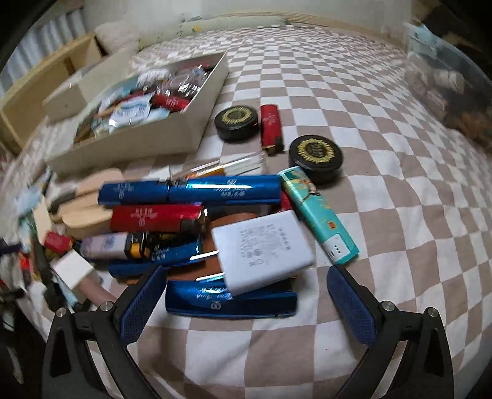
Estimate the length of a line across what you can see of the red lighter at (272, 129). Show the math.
Physical size ≈ 2.2 cm
Endpoints: (260, 131), (282, 128)
Size in pixels = sqrt((282 - 260)^2 + (131 - 128)^2) = 22 px
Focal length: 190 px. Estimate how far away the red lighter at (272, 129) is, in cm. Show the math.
Distance from the camera = focal length * physical size / size in pixels = 190 * 2.2 / 22 = 19.0 cm
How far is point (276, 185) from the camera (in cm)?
13.0
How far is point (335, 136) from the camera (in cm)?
18.0
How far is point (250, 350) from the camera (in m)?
0.088
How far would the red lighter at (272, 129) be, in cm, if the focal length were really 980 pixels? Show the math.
Distance from the camera = focal length * physical size / size in pixels = 980 * 2.2 / 22 = 98.0 cm
